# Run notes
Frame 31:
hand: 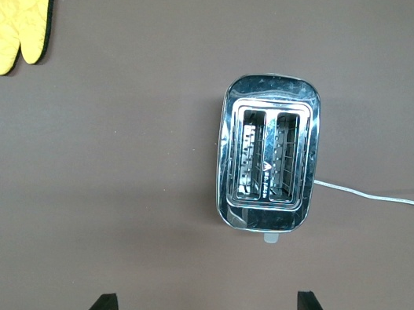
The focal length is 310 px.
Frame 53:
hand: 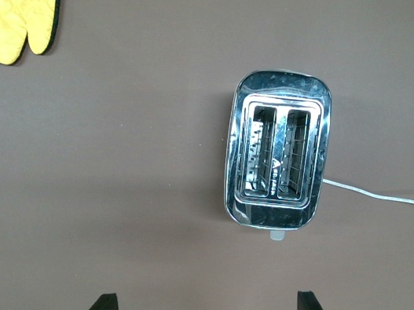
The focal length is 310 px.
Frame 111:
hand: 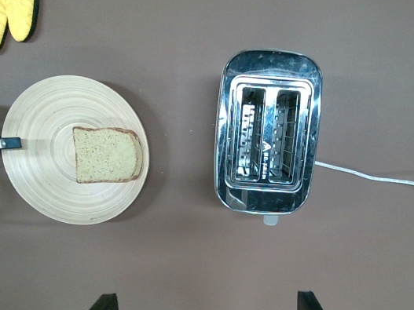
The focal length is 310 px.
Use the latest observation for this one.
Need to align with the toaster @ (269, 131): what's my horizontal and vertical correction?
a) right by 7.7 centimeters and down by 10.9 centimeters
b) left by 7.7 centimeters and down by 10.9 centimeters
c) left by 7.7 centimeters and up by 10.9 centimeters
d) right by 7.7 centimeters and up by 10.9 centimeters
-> d
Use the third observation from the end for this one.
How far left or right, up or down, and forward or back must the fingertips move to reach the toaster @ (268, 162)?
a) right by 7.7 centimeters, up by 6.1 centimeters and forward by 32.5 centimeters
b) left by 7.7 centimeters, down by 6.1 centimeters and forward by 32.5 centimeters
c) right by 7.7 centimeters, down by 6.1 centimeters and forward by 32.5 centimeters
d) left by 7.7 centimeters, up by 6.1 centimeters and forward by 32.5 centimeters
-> a
